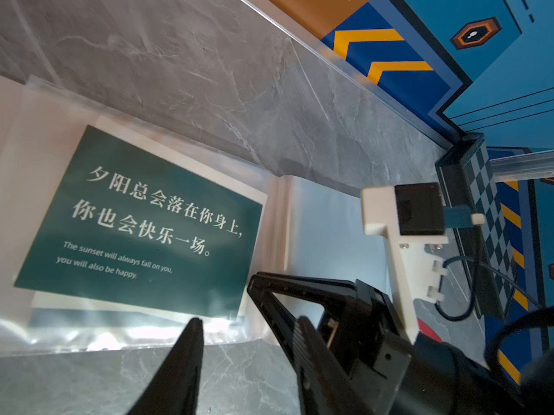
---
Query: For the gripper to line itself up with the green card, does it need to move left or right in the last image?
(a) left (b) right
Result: a
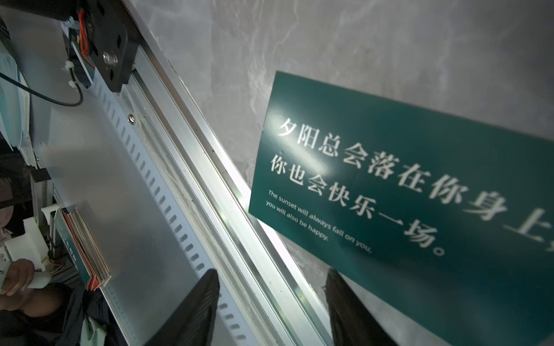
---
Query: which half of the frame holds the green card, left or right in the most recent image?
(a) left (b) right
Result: b
